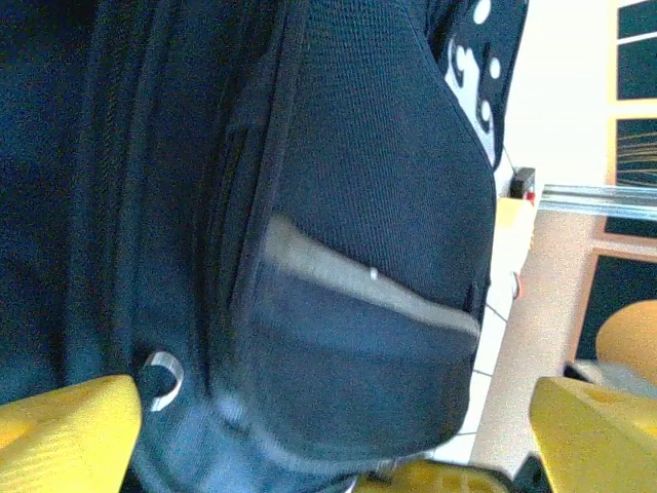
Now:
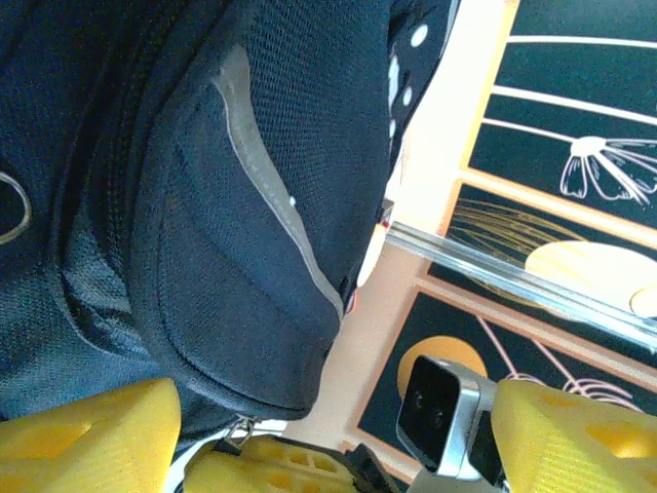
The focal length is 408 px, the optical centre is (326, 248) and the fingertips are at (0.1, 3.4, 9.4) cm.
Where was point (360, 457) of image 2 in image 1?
[530, 472]
